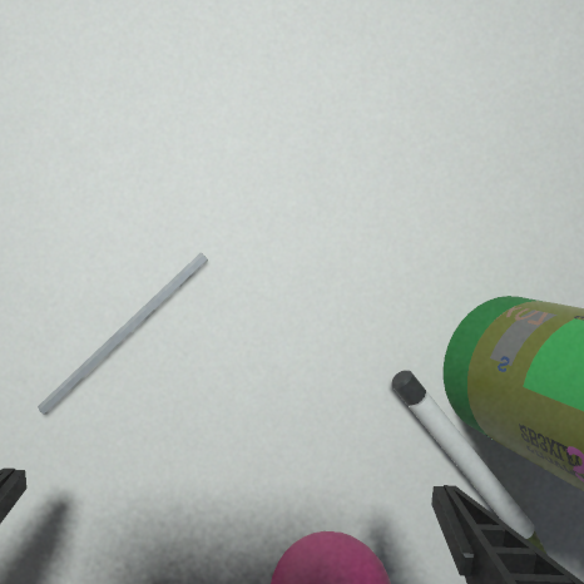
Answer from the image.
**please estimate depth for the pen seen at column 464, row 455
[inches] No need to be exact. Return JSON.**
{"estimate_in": 8}

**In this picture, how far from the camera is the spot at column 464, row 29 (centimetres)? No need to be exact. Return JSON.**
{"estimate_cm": 20}

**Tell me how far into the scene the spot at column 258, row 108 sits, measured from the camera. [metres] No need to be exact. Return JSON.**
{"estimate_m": 0.18}

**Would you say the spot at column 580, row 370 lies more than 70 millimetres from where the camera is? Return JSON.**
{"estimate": true}

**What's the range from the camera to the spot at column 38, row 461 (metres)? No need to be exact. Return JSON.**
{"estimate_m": 0.17}

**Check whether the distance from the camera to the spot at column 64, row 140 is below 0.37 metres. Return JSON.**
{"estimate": true}

